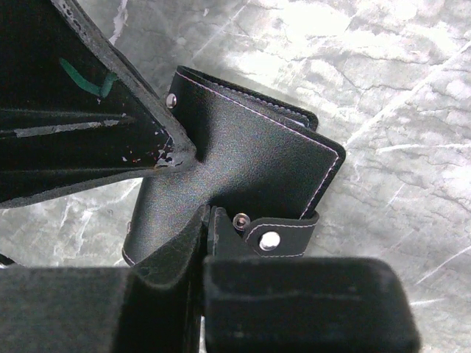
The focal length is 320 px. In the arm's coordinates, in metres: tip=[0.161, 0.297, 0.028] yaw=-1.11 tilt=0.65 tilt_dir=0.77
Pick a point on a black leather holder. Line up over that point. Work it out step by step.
Black leather holder: pixel (261, 174)
Where the gripper would land: (223, 200)
Error right in the image: about 0.022 m
Error up in the image: about 0.020 m
Image right, in the arm's axes = (cos(yaw), sin(yaw)) = (cos(-1.11), sin(-1.11)) = (0.445, -0.896)
Image up, in the arm's axes = (-sin(yaw), cos(yaw)) = (0.896, 0.445)
Move = error right * image right + error up * image up = 0.022 * (0.445, -0.896) + 0.020 * (0.896, 0.445) = (0.028, -0.011) m
Goal = tip + move = (0.161, 0.297) + (0.028, -0.011) = (0.189, 0.286) m
Distance to move = sqrt(0.028^2 + (-0.011)^2) = 0.030 m
Already lined up (within 0.02 m)? 0.030 >= 0.02, so no
